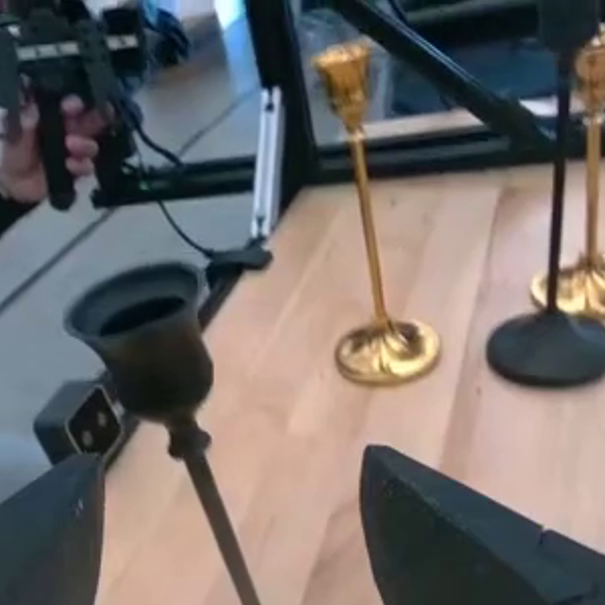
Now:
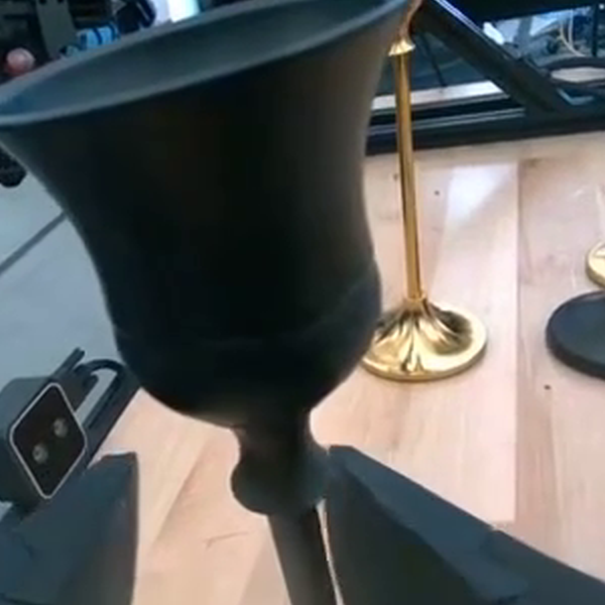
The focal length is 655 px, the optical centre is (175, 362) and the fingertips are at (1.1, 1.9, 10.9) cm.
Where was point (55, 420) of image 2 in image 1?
[98, 413]
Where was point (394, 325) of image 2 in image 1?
[369, 338]
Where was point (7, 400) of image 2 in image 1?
[63, 397]
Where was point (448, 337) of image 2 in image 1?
[408, 348]
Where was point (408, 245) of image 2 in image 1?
[373, 272]
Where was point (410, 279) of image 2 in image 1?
[376, 301]
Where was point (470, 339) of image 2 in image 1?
[425, 350]
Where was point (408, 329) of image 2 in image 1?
[377, 341]
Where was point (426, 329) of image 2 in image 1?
[390, 342]
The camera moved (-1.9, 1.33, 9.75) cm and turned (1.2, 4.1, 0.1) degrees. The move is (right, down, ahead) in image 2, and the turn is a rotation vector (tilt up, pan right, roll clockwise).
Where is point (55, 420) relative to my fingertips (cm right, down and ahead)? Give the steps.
Same point in image 1: (98, 413)
Lens distortion: small
Without the rotation = (98, 413) rotated by (-1.2, -4.1, -0.1) degrees = (50, 428)
Disparity in y = 428 - 420 = 8 px, too small to triangulate
Depth by eye ≈ 31.2 cm
Right of the camera = (x - centre x) × depth / focal length = (55 - 175) × 31.2 / 655 = -5.7 cm
Down from the camera = (y - centre y) × depth / focal length = (420 - 362) × 31.2 / 655 = 2.8 cm
Offset = (right, down, depth) - fingertips = (-5.7, 2.8, 31.2) - (1.1, 1.9, 10.9) = (-6.8, 0.9, 20.3) cm
Between the fingers? no
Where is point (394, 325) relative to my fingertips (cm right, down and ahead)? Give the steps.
Same point in image 1: (369, 338)
Lens distortion: small
Without the rotation = (369, 338) rotated by (-1.2, -4.1, -0.1) degrees = (319, 352)
Disparity in x = 319 - 394 = -75 px
Pixels from centre = 319 - 175 = 144 px
Depth = (focal length × move right - pixels from centre × move ahead) / disparity = (655 × (-1.9) - 144 × 9.75) / (-75) = (-1244.5 - 1404) / (-75) = -2648.5 / (-75) = 35.3 cm
Right of the camera = (x - centre x) × depth / focal length = (394 - 175) × 35.3 / 655 = 11.8 cm
Down from the camera = (y - centre y) × depth / focal length = (325 - 362) × 35.3 / 655 = -2.0 cm
Offset = (right, down, depth) - fingertips = (11.8, -2.0, 35.3) - (1.1, 1.9, 10.9) = (10.7, -3.9, 24.4) cm
Between the fingers? no
